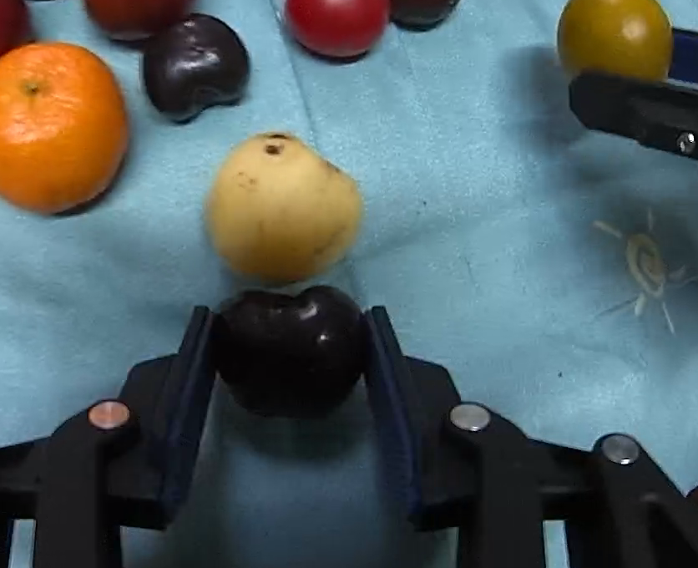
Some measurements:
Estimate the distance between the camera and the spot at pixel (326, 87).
15.4 cm
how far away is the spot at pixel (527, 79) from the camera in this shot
17.7 cm
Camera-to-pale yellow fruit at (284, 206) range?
11.6 cm
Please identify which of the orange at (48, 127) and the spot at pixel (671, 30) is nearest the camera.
the orange at (48, 127)
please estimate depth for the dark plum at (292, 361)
11.0 cm
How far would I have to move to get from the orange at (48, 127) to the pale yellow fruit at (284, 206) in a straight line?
6.0 cm
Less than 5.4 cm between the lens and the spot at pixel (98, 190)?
no
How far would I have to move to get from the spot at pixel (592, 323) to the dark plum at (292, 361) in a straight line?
10.3 cm
